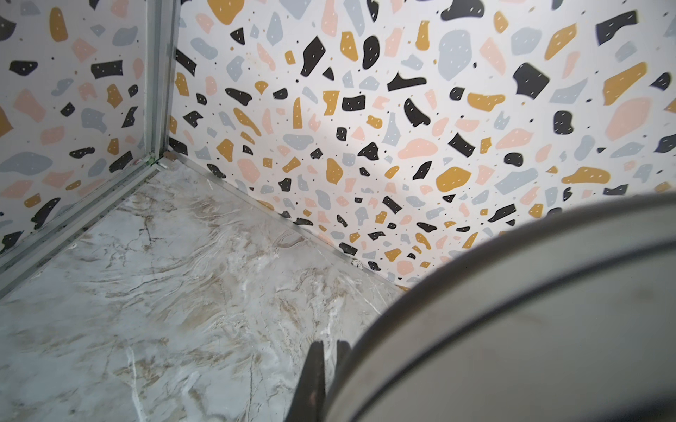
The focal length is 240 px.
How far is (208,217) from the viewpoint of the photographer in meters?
0.52

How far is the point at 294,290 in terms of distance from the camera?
0.53 metres

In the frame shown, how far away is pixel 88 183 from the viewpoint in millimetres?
441

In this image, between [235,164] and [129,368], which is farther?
[235,164]

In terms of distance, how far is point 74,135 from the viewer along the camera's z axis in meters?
0.37

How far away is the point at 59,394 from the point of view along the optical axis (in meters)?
0.29

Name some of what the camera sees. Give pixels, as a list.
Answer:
- broad blurred curve (512, 310)

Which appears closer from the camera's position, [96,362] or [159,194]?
[96,362]

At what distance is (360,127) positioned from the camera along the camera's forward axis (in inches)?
18.21

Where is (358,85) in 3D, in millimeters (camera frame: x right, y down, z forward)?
(44, -224, 415)

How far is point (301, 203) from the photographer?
614 mm

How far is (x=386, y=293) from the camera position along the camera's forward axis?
688 mm

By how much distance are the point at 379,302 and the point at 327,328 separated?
0.19 meters

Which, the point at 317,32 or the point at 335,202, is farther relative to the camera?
the point at 335,202

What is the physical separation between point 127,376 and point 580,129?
0.79 metres

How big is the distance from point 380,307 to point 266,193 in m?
0.42

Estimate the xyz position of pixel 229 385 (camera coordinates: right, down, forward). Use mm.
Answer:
(-169, 246, 382)

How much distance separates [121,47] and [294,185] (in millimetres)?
358
